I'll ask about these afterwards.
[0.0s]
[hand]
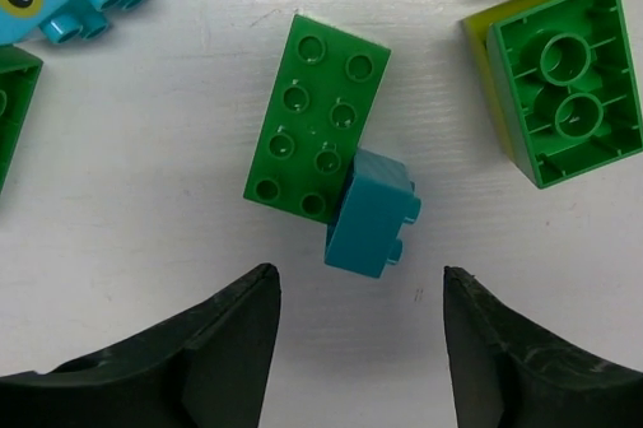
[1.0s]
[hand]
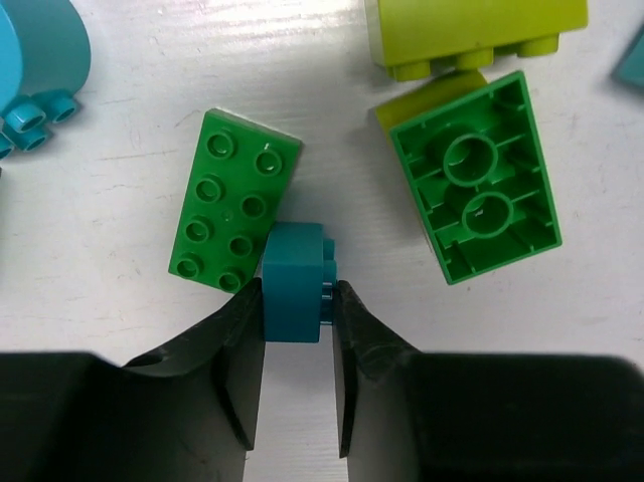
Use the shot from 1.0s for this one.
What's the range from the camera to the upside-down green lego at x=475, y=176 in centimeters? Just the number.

9.9

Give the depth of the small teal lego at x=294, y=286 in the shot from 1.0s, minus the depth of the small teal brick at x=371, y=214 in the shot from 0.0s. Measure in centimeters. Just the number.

-2.7

